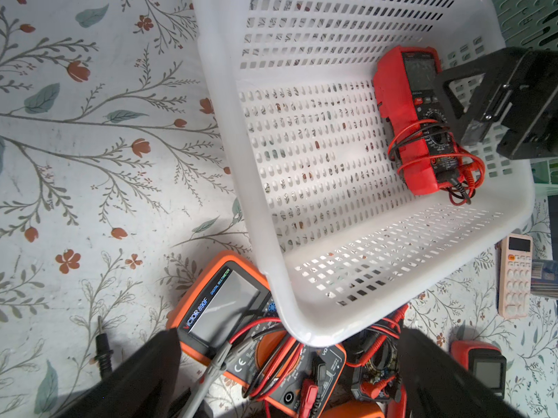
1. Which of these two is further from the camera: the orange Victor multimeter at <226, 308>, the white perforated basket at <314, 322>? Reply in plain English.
Comparing the white perforated basket at <314, 322> and the orange Victor multimeter at <226, 308>, the more distant object is the orange Victor multimeter.
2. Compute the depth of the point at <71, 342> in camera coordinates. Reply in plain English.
The point at <71, 342> has a depth from the camera of 7.5 inches.
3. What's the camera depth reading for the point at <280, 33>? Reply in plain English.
The camera sees the point at <280, 33> at a depth of 8.5 inches.
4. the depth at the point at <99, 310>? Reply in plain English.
The point at <99, 310> sits 7.8 inches from the camera.
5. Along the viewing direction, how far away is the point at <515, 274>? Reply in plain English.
The point at <515, 274> sits 15.8 inches from the camera.
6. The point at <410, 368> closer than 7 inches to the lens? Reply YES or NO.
YES
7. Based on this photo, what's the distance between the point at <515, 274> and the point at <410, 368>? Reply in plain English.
The segment joining the point at <515, 274> and the point at <410, 368> has a length of 19.2 inches.
